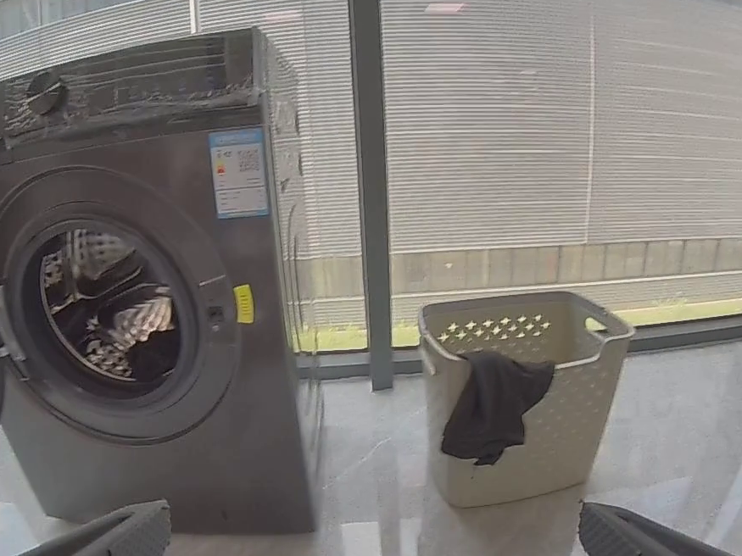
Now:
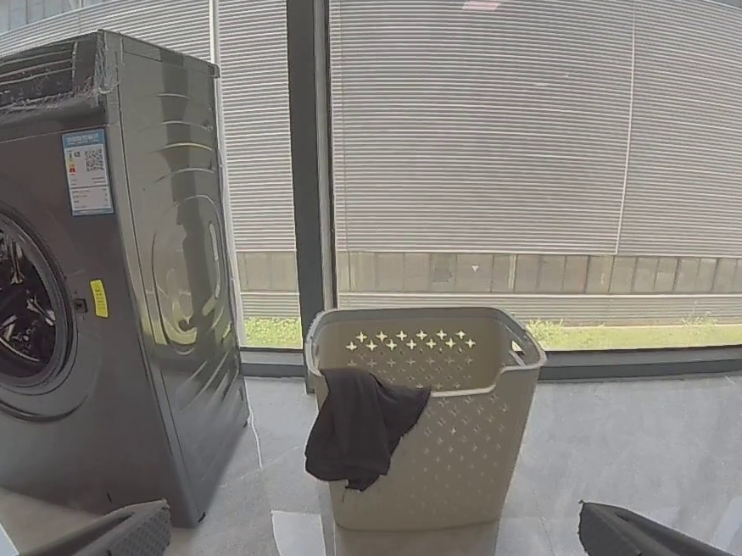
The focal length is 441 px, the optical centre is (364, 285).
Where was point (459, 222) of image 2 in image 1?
[503, 218]
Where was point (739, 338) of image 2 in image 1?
[741, 308]
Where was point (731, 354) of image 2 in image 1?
[737, 322]
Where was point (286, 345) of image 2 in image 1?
[341, 346]
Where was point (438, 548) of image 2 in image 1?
[547, 512]
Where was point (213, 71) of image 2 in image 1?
[293, 77]
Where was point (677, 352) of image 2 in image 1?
[691, 324]
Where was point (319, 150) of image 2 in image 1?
[383, 154]
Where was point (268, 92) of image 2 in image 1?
[320, 99]
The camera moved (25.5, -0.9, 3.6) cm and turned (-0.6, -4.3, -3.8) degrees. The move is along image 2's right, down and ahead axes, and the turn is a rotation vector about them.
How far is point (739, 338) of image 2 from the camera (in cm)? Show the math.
In image 1: (741, 308)
Lens distortion: too large to triangulate
Depth ≈ 124.5 cm
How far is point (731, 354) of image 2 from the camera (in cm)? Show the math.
In image 1: (737, 322)
Lens distortion: too large to triangulate
Depth ≈ 121.8 cm
